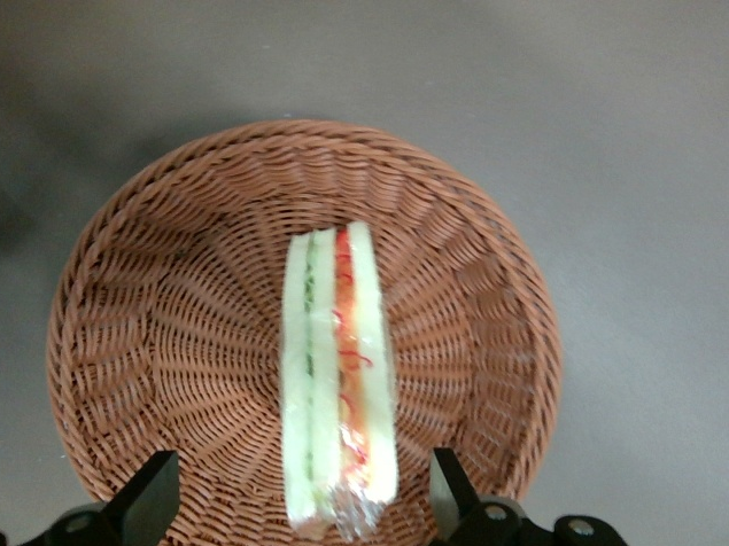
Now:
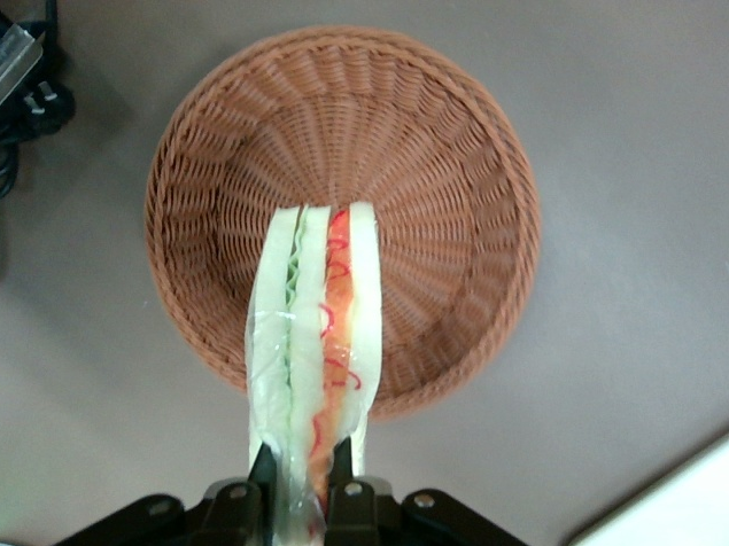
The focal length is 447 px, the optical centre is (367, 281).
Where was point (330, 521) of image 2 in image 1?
on the gripper
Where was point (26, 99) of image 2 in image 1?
out of view
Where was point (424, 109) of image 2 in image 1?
[404, 210]
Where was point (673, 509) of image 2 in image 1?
out of view
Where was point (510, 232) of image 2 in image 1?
[523, 358]
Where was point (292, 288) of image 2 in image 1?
moved
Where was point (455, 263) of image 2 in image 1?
[453, 386]
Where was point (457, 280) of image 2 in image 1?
[457, 406]
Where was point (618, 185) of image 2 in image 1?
[635, 281]
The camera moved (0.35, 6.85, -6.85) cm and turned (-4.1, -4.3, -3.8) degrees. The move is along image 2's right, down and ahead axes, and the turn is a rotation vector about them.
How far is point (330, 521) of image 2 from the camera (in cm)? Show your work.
Same point in image 1: it moves with the camera, so can't triangulate
Depth ≈ 9.8 cm
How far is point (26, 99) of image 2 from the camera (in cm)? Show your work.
Same point in image 1: out of view, so can't triangulate
Depth ≈ 33.9 cm
